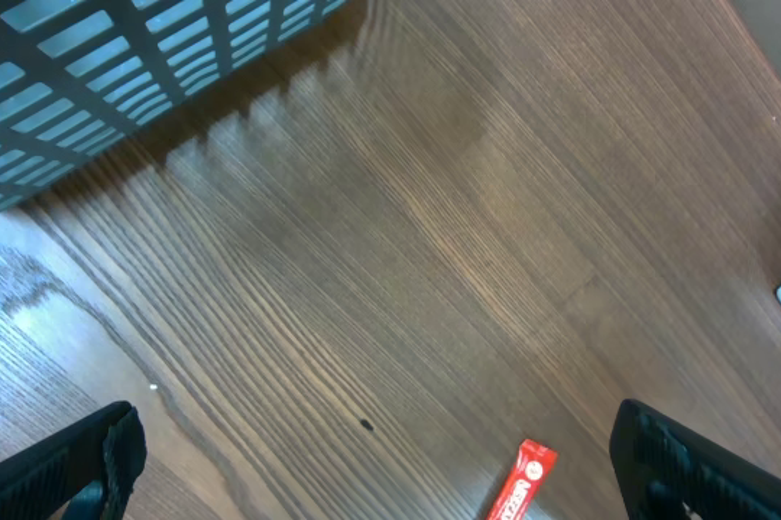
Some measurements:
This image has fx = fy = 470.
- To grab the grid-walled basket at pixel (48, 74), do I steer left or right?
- Left
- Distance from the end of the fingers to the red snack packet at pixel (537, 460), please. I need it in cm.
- 38 cm
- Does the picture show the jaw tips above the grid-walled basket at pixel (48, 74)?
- No
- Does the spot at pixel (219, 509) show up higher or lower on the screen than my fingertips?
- Lower
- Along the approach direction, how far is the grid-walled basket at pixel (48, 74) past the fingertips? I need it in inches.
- 5 in
